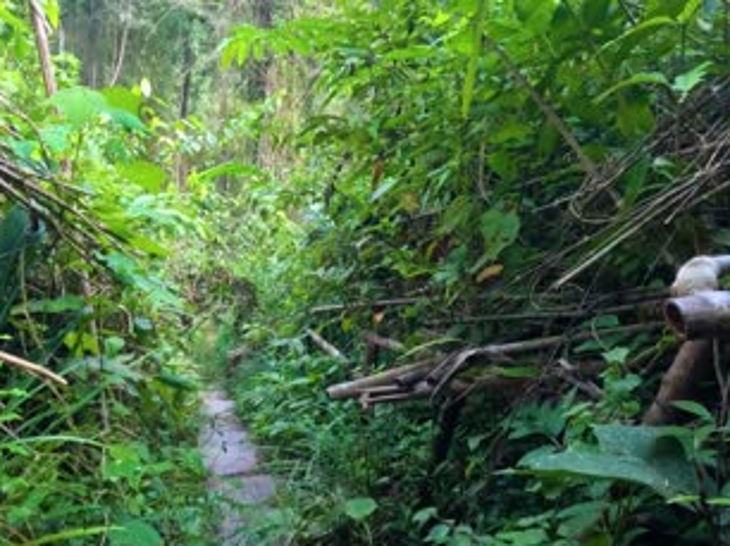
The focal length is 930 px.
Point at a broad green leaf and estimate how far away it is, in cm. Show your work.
Pixel: (623, 466)
Opposite edges: (521, 461), (693, 470)
Apparent span = √((693 - 521)² + (470 - 461)²) = 172 px
Physical span ≈ 28.7 cm
Depth = focal length × physical span / apparent span = 930 × 28.7 / 172 = 155.2 cm
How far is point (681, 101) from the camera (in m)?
2.09
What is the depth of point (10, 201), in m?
2.34
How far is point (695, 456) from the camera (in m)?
1.57
